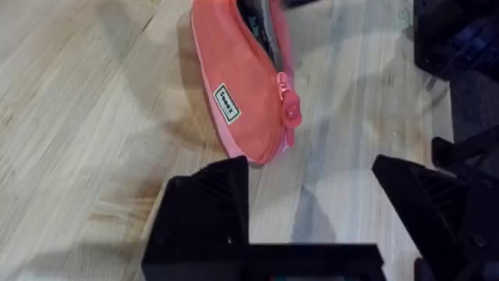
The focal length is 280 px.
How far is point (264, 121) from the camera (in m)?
0.252
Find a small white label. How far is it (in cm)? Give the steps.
Location: (231, 112)
Edge pixels: (217, 89), (235, 119)
Size in pixels = sqrt((235 - 217)^2 + (119 - 89)^2) = 35 px
Real size: about 3.5 cm
Distance = focal length * real size / size in pixels = 280 * 3.5 / 35 = 28.0 cm
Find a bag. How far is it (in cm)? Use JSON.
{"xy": [245, 55], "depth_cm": 24.6}
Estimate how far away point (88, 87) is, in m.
0.285
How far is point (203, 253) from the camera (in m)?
0.121
